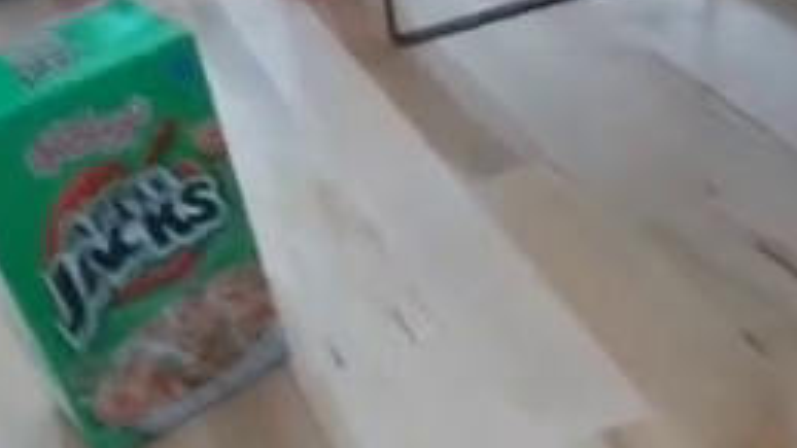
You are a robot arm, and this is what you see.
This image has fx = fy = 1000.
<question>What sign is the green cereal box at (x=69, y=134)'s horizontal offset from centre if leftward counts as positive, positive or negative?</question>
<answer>Positive</answer>
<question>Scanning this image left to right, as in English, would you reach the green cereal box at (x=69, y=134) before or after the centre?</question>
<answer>Before</answer>
